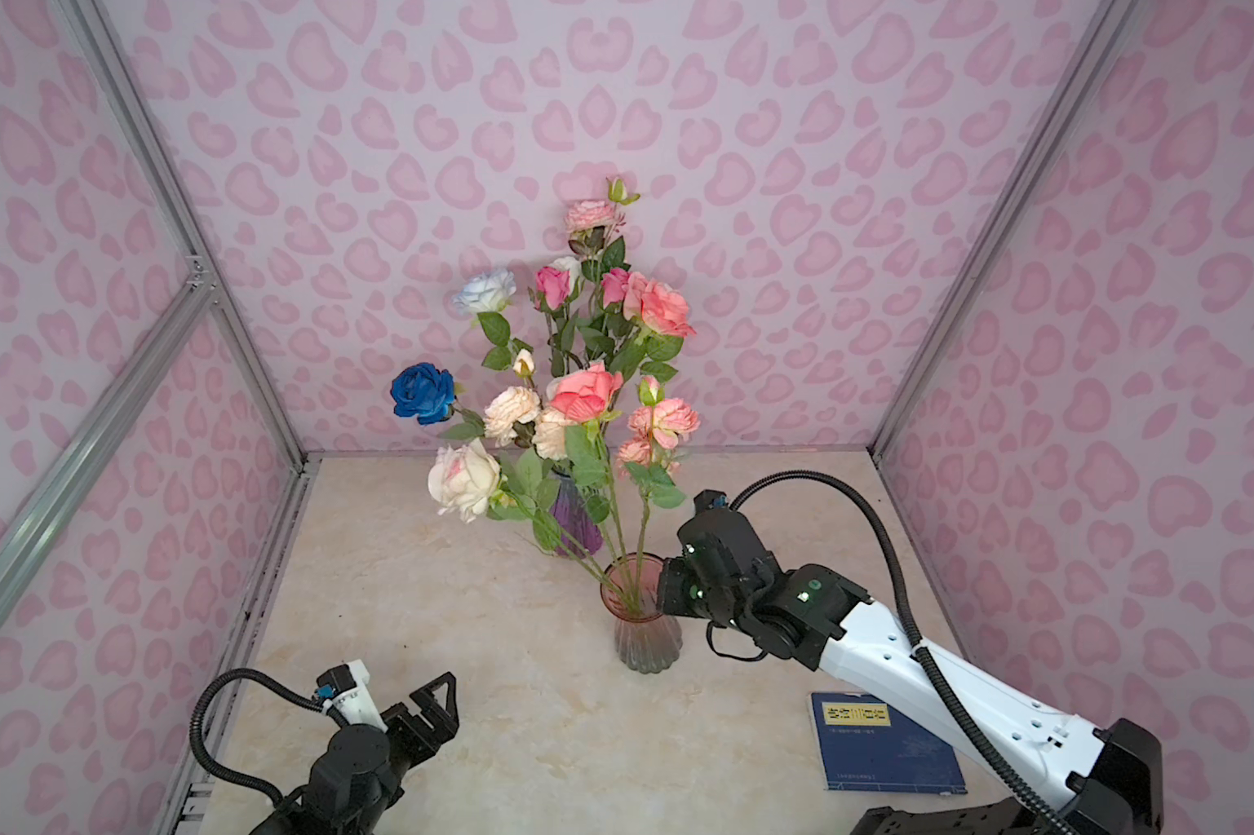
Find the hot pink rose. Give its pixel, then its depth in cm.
(613, 284), 82.8 cm
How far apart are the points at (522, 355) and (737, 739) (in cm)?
60.8
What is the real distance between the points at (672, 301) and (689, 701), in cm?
56.5
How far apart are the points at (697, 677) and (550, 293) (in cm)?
60.1
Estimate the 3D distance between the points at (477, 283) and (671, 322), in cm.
25.8
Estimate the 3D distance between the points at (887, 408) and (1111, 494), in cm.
46.9
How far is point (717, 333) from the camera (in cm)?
107.1
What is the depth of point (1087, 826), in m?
0.385
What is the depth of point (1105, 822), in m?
0.382
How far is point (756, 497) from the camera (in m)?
0.682
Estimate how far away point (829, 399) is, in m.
1.181
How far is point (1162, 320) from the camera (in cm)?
69.6
